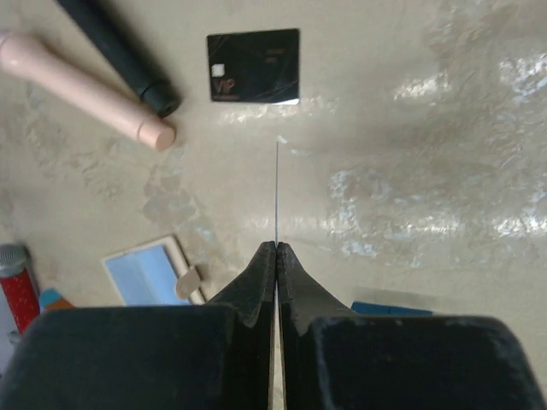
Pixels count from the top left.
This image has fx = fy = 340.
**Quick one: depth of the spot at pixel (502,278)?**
0.233 metres

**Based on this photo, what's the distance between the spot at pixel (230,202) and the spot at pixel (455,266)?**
0.198 metres

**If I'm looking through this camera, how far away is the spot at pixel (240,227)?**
0.326 metres

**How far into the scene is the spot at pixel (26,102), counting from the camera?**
0.423 metres

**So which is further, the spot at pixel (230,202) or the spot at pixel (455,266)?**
the spot at pixel (230,202)

